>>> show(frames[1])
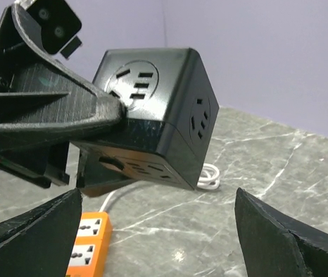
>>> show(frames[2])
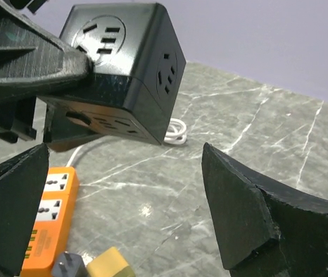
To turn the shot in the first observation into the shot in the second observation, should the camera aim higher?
No
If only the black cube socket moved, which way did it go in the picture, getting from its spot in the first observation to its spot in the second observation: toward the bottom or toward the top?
Toward the top
